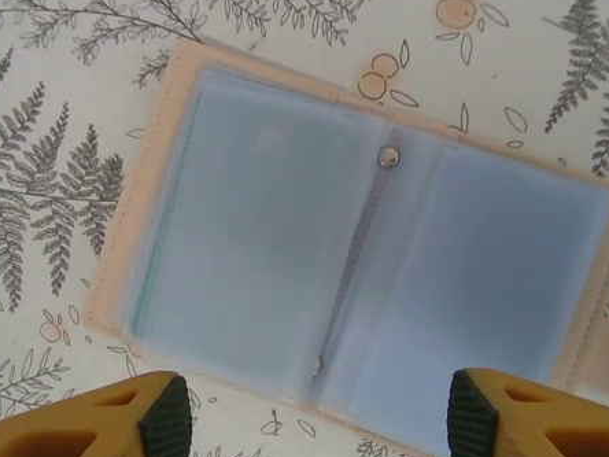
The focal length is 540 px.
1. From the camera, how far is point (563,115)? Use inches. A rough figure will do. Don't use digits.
Seven inches.
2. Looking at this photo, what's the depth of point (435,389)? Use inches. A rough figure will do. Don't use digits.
Seven inches.
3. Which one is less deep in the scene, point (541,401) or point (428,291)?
Point (541,401).
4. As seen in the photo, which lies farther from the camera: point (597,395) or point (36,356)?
Point (36,356).
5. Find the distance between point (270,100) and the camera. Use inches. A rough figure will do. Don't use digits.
Seven inches.
